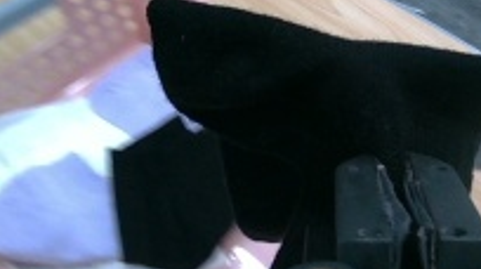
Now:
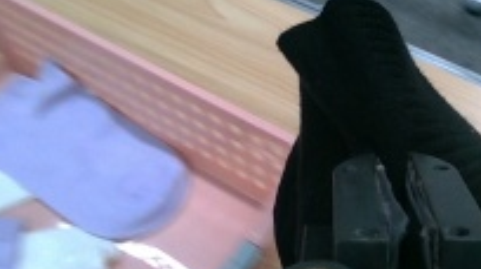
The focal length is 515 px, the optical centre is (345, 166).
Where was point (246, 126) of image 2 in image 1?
hidden
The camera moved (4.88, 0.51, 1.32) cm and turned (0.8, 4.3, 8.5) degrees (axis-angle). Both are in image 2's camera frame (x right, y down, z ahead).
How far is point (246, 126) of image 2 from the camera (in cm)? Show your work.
In image 1: hidden, so can't triangulate
Estimated depth ≈ 30.0 cm
